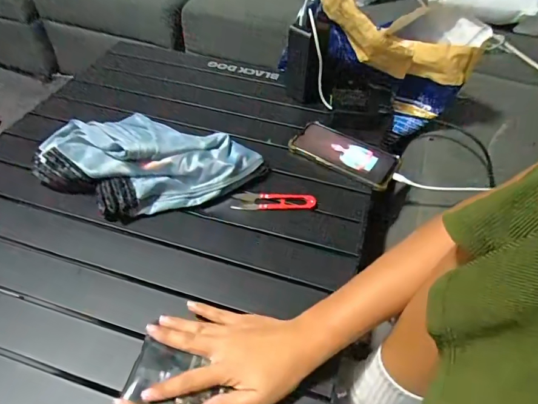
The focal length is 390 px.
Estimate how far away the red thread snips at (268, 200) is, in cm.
55.3
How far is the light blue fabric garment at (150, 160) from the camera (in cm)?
56.3
